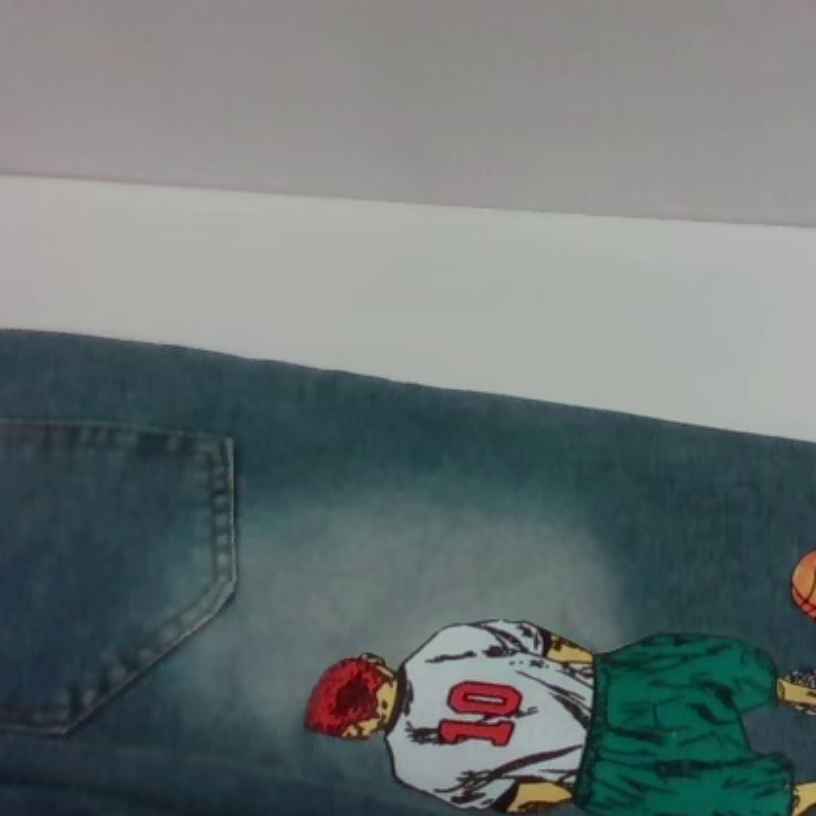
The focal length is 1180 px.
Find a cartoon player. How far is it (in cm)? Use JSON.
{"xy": [501, 719], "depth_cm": 33.2}
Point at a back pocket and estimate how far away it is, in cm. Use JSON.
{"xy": [73, 544], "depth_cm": 39.0}
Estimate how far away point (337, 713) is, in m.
0.338
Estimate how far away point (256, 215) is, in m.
0.501
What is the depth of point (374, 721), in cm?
33.5
